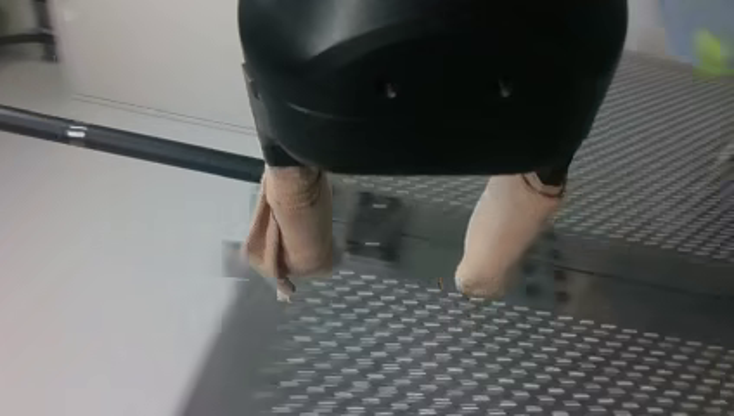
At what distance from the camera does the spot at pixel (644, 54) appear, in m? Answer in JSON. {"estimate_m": 1.122}
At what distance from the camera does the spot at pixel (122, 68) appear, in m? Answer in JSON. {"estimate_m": 1.786}
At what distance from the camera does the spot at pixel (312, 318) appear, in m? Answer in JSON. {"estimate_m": 0.421}
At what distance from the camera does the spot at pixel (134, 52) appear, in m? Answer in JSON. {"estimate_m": 1.742}
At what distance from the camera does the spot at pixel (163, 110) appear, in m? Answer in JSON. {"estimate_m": 1.858}
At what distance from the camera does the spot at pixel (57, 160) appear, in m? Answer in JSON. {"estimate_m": 1.291}
